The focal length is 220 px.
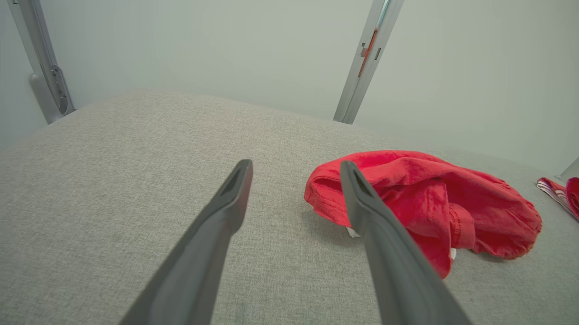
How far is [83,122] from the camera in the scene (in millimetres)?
304

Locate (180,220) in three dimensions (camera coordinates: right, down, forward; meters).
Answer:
(-0.100, 0.061, 0.202)

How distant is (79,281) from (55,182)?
12.0 centimetres

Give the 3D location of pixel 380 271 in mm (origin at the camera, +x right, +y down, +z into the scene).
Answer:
(27, 34, 64)

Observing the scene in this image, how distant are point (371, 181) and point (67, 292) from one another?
24.5 centimetres

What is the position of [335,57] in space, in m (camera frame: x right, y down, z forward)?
(0.143, -0.299, 0.670)

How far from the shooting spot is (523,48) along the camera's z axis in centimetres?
62.6

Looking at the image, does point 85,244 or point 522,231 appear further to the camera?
point 522,231

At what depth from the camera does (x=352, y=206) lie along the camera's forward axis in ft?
0.280

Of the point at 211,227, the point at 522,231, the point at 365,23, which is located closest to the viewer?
the point at 211,227

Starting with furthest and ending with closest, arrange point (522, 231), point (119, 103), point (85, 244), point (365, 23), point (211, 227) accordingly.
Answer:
1. point (365, 23)
2. point (119, 103)
3. point (522, 231)
4. point (85, 244)
5. point (211, 227)

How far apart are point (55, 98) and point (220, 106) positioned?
75.8 cm

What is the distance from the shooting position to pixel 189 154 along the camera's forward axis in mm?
277

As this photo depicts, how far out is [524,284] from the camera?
21.8 centimetres

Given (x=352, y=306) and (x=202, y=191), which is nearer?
(x=352, y=306)

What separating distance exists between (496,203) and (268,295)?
0.770 ft

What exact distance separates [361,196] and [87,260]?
0.692 ft

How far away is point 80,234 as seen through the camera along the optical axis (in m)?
0.176

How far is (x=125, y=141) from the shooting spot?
276mm

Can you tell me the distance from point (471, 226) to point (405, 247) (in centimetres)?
18.2

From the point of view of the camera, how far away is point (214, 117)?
1.203ft

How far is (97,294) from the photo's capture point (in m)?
0.149

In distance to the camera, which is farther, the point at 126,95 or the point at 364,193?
the point at 126,95
